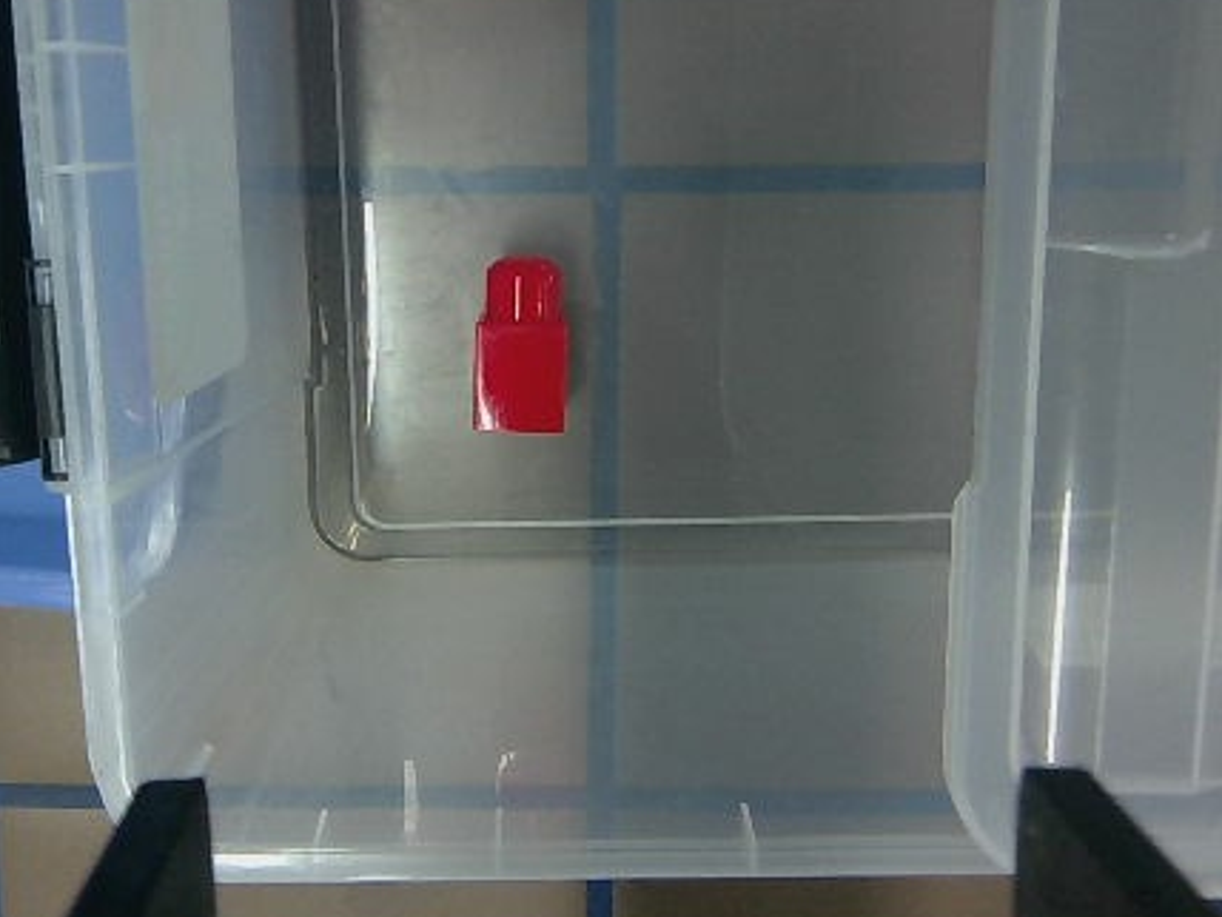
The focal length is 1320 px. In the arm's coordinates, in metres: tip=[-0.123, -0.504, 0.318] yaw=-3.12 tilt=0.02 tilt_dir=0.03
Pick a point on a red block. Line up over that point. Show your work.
Red block: at (525, 343)
Where the gripper would land: (564, 402)
Gap right in the picture ≈ -0.013 m
Gap up in the picture ≈ 0.020 m
Picture right, in the arm's axes = (cos(yaw), sin(yaw)) = (cos(-3.12), sin(-3.12)) = (-1.000, -0.022)
Picture up, in the arm's axes = (-sin(yaw), cos(yaw)) = (0.022, -1.000)
Move = gap right × picture right + gap up × picture up = -0.013 × (-1.000, -0.022) + 0.020 × (0.022, -1.000) = (0.013, -0.020) m
Goal = tip + move = (-0.123, -0.504) + (0.013, -0.020) = (-0.110, -0.524) m
Distance to move = √(0.013² + (-0.020)²) = 0.024 m
Already lined up (within 0.02 m)? 0.024 ≥ 0.02, so no
